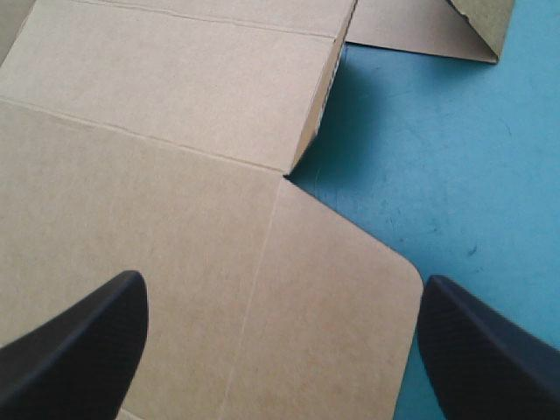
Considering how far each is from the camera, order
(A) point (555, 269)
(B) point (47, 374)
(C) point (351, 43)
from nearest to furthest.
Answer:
(B) point (47, 374) → (A) point (555, 269) → (C) point (351, 43)

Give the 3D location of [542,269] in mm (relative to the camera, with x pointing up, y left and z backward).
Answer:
(-43, -141, -233)

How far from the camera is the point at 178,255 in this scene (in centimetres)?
29.6

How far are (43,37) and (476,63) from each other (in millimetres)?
340

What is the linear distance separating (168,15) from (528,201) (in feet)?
0.92

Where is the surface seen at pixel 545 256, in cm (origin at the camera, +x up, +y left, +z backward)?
(-3.6, -14.3, -23.4)

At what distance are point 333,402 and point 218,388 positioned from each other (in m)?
0.07

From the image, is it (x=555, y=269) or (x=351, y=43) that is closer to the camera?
(x=555, y=269)

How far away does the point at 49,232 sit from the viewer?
0.33 m

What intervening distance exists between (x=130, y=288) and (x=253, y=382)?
186 mm

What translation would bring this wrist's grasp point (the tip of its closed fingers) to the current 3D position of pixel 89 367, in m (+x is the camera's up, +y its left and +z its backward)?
(-0.004, 0.040, 0.033)

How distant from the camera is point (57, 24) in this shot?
1.207 ft

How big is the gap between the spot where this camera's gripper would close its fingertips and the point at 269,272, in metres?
0.15

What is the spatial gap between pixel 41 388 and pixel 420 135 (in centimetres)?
23.9

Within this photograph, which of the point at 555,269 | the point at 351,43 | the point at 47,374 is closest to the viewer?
the point at 47,374

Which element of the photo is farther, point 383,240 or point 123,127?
point 123,127

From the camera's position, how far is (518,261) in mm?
237

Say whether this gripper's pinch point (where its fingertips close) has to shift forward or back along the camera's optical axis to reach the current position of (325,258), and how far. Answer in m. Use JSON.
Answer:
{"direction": "forward", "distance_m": 0.145}

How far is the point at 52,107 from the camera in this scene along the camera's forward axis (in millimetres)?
351

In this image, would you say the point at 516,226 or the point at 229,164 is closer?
the point at 516,226

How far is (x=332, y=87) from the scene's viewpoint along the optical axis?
286 mm

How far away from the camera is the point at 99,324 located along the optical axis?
93mm

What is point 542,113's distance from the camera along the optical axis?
24.6 cm

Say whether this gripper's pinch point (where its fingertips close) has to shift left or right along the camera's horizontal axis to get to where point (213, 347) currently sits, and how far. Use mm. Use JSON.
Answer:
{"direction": "left", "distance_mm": 43}

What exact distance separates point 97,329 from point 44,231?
0.911 feet

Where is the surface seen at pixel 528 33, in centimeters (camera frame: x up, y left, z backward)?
(9.2, -14.7, -25.6)

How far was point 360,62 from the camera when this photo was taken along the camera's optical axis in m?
0.28
